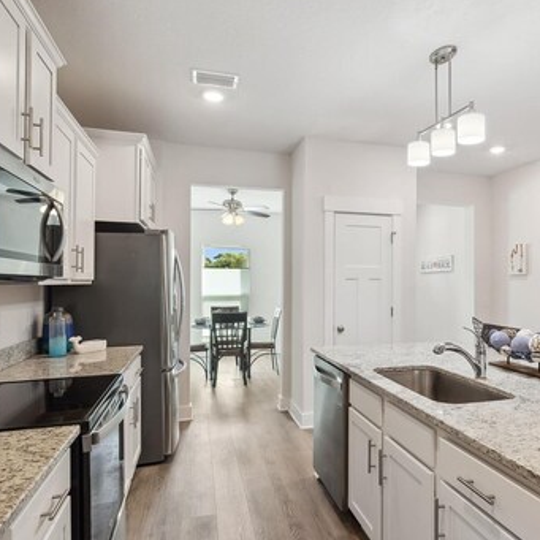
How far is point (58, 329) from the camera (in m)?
2.59
